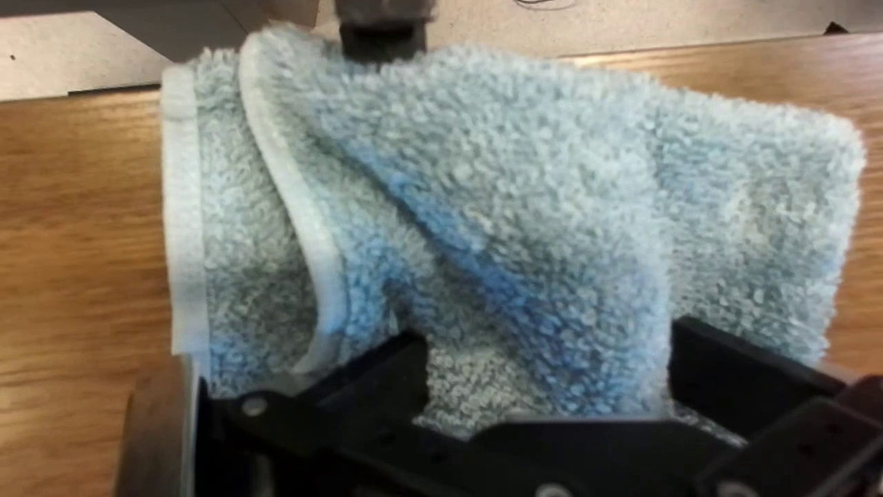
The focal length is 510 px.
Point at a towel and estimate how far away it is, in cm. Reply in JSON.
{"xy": [517, 152], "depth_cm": 11.9}
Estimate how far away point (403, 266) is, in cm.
12.7
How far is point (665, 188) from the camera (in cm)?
13.1
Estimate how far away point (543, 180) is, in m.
0.118
